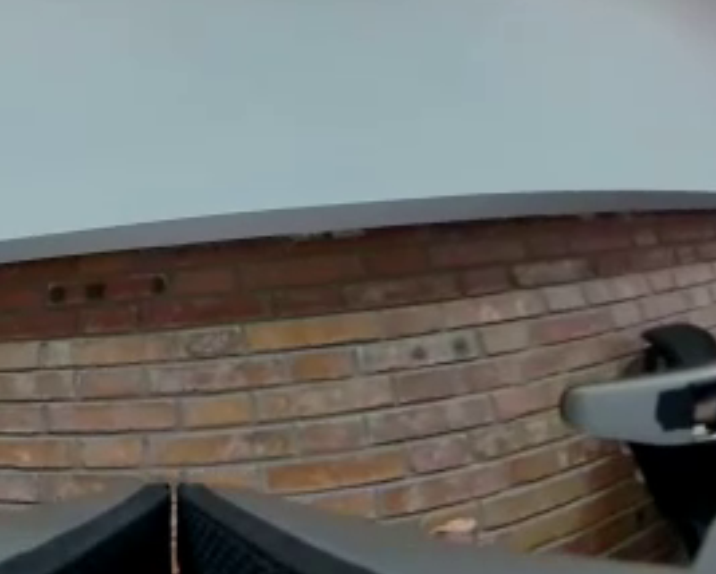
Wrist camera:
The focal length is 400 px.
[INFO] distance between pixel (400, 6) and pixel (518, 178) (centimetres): 49.8
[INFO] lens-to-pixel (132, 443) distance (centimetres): 55.2
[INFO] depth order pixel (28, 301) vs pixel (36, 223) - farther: pixel (28, 301)
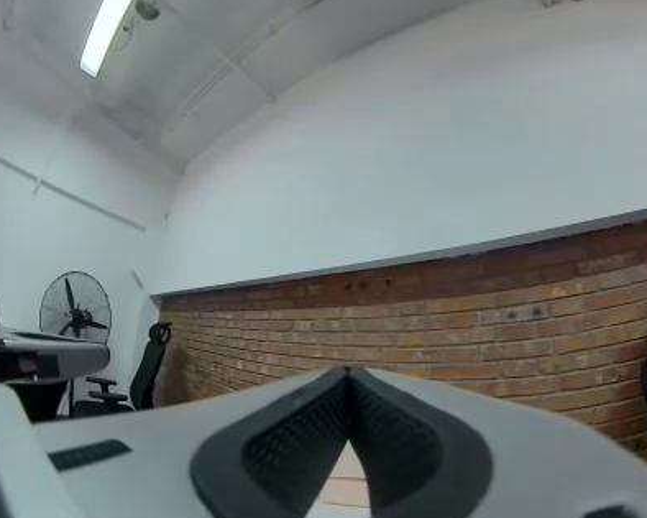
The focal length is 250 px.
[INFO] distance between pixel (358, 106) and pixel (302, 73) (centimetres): 90.0
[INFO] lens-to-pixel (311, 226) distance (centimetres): 116.8
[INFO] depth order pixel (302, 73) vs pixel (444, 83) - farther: pixel (302, 73)
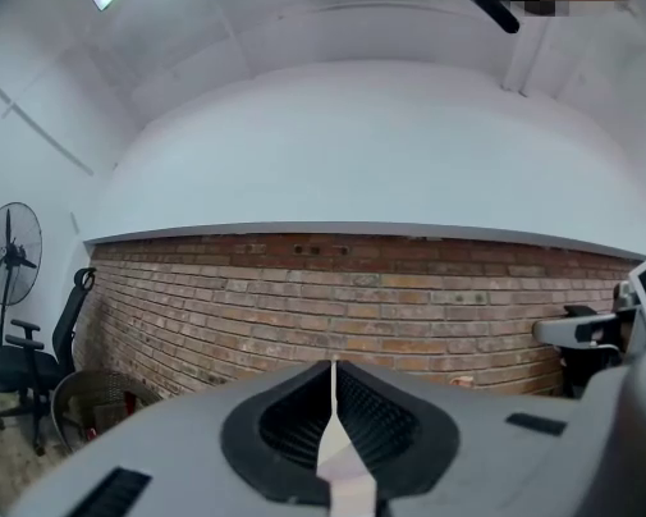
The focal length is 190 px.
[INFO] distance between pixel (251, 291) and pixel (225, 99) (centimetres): 169.7
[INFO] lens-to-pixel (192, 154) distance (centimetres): 105.2
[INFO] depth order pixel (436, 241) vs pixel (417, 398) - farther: pixel (436, 241)
